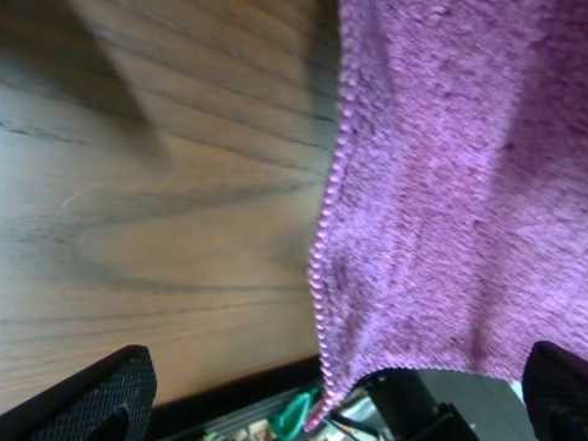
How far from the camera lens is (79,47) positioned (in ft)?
0.283

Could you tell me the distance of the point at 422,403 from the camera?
1.343 ft

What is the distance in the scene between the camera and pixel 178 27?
92 millimetres

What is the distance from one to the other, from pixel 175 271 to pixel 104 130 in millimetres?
73

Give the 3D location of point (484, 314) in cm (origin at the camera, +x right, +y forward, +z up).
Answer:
(6.8, 13.6, -3.4)

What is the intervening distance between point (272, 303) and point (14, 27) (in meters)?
0.176

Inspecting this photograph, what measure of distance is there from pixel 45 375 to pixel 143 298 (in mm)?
54

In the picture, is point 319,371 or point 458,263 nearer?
point 458,263

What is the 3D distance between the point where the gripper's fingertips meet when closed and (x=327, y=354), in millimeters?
35

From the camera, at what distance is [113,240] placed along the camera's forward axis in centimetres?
13.3

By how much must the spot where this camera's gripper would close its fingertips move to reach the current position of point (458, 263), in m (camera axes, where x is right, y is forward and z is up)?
(0.048, 0.037, 0.019)

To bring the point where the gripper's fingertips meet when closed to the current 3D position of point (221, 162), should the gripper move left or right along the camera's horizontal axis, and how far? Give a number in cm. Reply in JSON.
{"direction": "left", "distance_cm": 3.1}

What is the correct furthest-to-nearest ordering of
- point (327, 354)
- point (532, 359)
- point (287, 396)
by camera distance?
point (287, 396) > point (327, 354) > point (532, 359)

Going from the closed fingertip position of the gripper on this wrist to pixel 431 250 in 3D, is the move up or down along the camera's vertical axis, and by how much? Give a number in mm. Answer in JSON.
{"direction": "up", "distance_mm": 24}

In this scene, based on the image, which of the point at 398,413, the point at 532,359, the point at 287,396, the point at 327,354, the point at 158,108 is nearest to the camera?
the point at 532,359

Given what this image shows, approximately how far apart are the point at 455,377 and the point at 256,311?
28.6 centimetres

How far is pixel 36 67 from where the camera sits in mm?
86

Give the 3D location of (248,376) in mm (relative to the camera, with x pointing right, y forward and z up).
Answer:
(-35, 309, -120)

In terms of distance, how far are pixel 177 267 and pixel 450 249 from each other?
0.338ft

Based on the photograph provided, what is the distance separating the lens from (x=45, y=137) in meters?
0.098

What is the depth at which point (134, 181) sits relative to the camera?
0.119 metres

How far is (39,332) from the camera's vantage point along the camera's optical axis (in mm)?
151

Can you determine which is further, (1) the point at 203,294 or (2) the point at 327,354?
(1) the point at 203,294

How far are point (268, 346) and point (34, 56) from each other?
0.762ft

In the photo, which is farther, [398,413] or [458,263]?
[398,413]

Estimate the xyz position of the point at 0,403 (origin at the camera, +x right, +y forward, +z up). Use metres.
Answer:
(-0.120, 0.174, -0.075)

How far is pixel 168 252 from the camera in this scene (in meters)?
0.151
